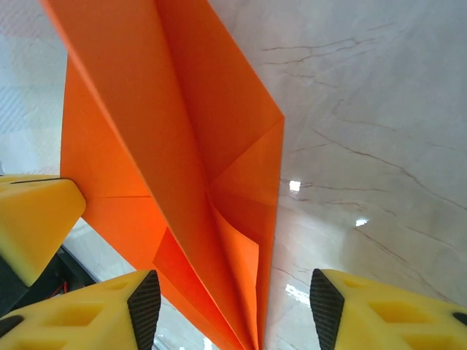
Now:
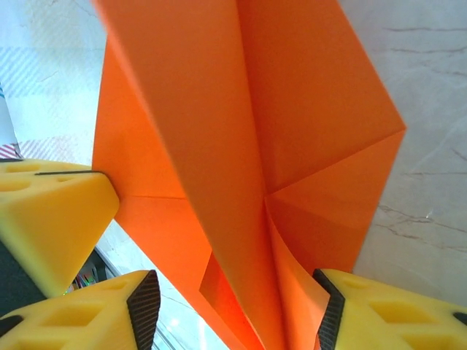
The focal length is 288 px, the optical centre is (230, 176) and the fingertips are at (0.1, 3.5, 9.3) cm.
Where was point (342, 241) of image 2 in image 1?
[262, 213]
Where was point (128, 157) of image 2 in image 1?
[93, 165]
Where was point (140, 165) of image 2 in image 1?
[103, 170]
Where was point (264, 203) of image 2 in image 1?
[206, 191]
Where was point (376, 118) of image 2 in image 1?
[265, 112]
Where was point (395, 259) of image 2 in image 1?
[298, 219]
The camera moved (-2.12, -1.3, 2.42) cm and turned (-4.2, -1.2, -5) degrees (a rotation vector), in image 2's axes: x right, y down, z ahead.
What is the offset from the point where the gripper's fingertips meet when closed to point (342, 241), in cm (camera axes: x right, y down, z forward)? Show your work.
Same point in image 1: (262, 213)
Lens distortion: small
With the camera's turn undone = (262, 213) rotated by (4.2, 1.2, 5) degrees = (265, 195)
Parallax in x = 265 - 342 = -77 px
Pixels from centre = 265 - 230 = 35 px
Depth = (focal length * move right - pixels from centre * move ahead) / parallax = (288 * (-2.12) - 35 * 2.42) / (-77) = (-610.56 - 84.7) / (-77) = -695.26 / (-77) = 9.0 cm
Right of the camera = (x - centre x) * depth / focal length = (342 - 230) * 9.0 / 288 = 3.5 cm
Down from the camera = (y - centre y) * depth / focal length = (241 - 176) * 9.0 / 288 = 2.0 cm
Offset = (right, down, depth) - fingertips = (3.5, 2.0, 9.0) - (0.1, 3.5, 9.3) = (3.4, -1.5, -0.3) cm
Between the fingers? maybe
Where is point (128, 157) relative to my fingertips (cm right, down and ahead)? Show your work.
Same point in image 1: (93, 165)
Lens distortion: small
With the camera's turn undone = (93, 165) rotated by (4.2, 1.2, 5) degrees = (102, 132)
Parallax in x = 102 - 128 = -26 px
Pixels from centre = 102 - 230 = -128 px
Depth = (focal length * move right - pixels from centre * move ahead) / parallax = (288 * (-2.12) - (-128) * 2.42) / (-26) = (-610.56 - (-309.76)) / (-26) = -300.8 / (-26) = 11.6 cm
Right of the camera = (x - centre x) * depth / focal length = (128 - 230) * 11.6 / 288 = -4.1 cm
Down from the camera = (y - centre y) * depth / focal length = (157 - 176) * 11.6 / 288 = -0.8 cm
Offset = (right, down, depth) - fingertips = (-4.1, -0.8, 11.6) - (0.1, 3.5, 9.3) = (-4.2, -4.3, 2.3) cm
Between the fingers? no
